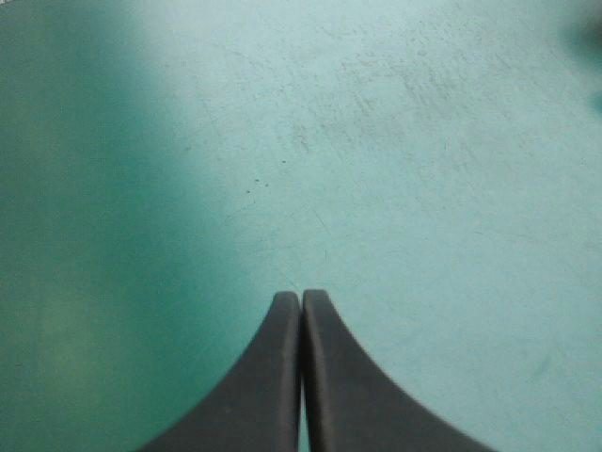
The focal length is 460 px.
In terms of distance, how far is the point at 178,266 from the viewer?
341mm

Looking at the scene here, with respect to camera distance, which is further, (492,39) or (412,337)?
(492,39)

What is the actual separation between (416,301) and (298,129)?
0.603ft

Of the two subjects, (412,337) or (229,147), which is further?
(229,147)

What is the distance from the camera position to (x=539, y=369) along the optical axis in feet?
0.907

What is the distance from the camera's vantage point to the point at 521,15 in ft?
1.563

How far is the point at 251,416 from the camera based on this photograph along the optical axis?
2.62 inches

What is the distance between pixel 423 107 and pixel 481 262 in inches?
6.15

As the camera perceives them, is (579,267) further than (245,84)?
No

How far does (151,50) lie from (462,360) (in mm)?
422

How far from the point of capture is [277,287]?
0.323 metres

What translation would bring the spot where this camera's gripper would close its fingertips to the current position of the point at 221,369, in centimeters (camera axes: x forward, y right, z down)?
(17.4, -4.9, 7.3)

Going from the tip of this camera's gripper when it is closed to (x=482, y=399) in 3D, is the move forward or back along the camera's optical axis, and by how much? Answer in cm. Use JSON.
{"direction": "forward", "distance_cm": 15.0}

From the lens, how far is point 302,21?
1.662 feet

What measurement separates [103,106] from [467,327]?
0.375 metres

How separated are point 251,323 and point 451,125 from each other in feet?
0.769

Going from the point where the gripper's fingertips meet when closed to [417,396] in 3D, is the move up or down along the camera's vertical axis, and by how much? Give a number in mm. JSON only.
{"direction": "down", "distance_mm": 82}

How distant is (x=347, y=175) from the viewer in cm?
37.6

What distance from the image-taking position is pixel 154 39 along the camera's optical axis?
0.511 m

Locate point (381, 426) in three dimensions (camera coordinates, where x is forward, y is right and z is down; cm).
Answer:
(6.3, 1.1, 3.0)

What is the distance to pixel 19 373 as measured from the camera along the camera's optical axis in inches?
12.01

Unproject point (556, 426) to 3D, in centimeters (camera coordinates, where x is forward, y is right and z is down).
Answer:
(25.8, 14.3, 12.3)

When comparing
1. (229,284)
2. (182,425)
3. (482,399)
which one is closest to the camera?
(182,425)

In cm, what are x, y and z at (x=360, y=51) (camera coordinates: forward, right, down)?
(46.8, 6.4, -15.2)

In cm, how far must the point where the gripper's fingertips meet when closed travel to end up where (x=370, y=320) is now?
19.4

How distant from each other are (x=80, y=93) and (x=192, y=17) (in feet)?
0.503

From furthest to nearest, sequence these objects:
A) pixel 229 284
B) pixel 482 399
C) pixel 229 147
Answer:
pixel 229 147 > pixel 229 284 > pixel 482 399
